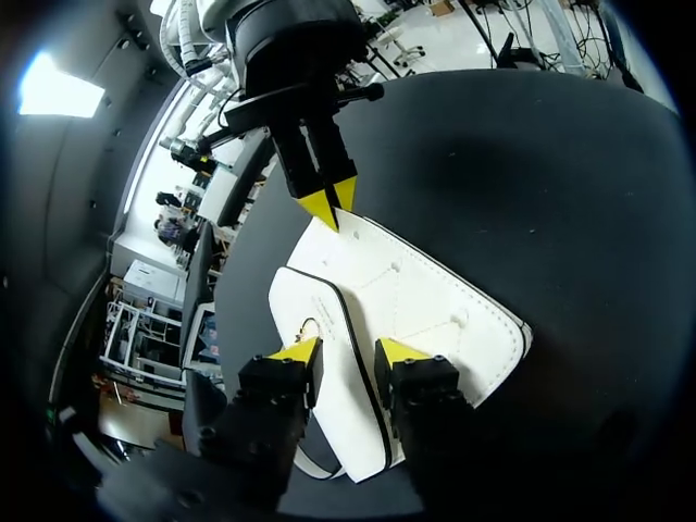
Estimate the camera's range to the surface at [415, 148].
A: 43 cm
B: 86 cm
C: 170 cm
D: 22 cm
D
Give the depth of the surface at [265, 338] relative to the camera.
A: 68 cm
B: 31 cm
B
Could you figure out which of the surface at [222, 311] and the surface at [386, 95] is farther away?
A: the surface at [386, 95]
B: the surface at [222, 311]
B
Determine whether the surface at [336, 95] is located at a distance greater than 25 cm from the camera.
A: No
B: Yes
A
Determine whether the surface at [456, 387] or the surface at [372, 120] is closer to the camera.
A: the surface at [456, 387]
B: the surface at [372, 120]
A
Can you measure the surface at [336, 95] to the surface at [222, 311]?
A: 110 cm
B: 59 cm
B
